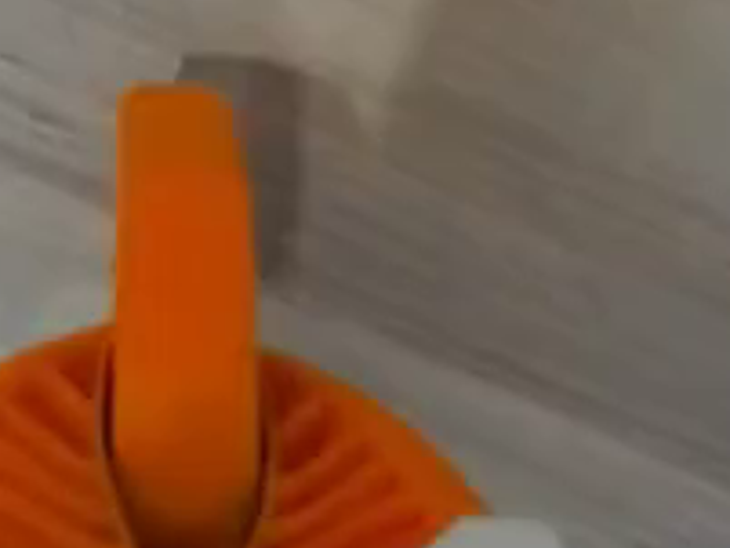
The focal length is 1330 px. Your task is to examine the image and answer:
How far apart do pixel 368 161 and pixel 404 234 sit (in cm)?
1.7

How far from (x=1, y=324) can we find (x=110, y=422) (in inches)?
5.86

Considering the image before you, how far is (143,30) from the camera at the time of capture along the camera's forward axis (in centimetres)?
25.9

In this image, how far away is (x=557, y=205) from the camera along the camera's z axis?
0.273 meters

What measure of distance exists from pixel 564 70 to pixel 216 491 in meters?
0.148

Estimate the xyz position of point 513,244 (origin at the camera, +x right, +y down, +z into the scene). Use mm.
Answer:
(29, -6, 276)

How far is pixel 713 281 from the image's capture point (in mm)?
279

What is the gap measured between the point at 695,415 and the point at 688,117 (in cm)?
6.4

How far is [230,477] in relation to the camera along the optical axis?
0.458 ft

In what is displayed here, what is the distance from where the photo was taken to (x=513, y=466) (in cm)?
29.3

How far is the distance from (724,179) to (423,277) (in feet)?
0.198

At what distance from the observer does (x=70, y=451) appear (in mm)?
137

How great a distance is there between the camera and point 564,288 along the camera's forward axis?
27.9 cm

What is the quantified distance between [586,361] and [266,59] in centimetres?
9.1

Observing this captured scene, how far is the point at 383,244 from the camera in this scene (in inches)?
10.83

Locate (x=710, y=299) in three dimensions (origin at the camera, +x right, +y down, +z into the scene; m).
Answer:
(0.068, 0.005, 0.280)

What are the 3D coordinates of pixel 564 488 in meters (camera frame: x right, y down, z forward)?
(0.042, 0.046, 0.294)

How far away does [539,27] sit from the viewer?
0.853 ft
